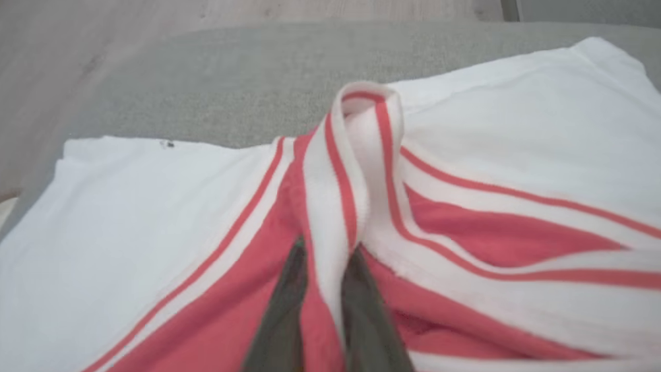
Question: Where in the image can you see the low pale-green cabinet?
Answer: Not in the image.

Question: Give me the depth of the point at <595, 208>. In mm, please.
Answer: 113

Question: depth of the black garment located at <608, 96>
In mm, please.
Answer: Not in frame.

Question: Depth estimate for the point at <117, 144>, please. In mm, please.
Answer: 165

